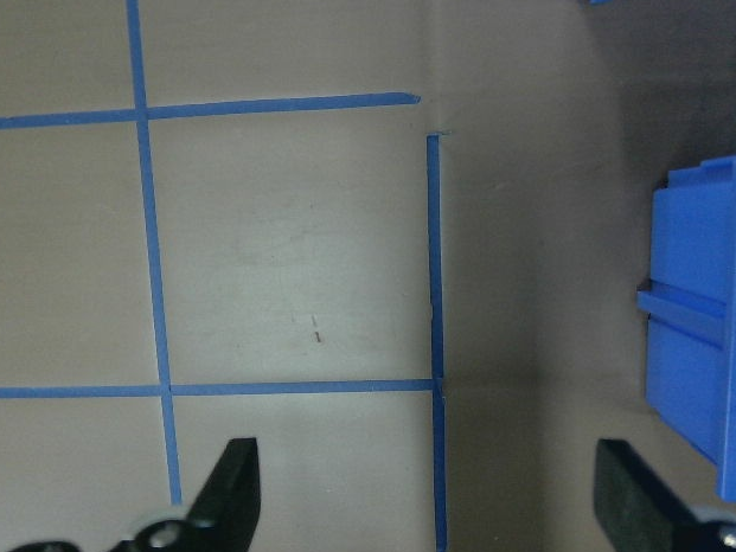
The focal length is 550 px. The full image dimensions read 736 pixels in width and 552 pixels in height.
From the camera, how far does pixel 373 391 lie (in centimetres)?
47.2

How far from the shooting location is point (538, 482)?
472 mm

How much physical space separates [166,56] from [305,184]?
0.503 feet

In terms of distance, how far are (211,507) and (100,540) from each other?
0.496 metres

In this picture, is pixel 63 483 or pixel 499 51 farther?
pixel 63 483

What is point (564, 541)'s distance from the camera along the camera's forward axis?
47.7 cm

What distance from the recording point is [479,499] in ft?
1.567

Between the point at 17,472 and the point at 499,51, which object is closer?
the point at 499,51

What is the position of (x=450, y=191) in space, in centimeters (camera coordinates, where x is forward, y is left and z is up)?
(44.6, -6.8, 6.9)

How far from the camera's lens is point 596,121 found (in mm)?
432

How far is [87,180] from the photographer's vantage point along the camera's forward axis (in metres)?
0.467

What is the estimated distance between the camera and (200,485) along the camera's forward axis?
0.495m

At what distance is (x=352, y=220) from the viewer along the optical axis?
17.93 inches

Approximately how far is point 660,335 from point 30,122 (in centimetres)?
54.4

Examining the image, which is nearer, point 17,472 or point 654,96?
point 654,96

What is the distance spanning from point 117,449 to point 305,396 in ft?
0.591

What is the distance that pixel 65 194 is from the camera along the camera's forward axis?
47.0 cm

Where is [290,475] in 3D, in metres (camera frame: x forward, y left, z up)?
(0.487, 0.068, -0.177)

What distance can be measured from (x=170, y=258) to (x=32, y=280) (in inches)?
4.97

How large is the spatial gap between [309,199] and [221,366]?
16.5 cm

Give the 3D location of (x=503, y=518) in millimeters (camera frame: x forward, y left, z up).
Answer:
(478, -118, -212)
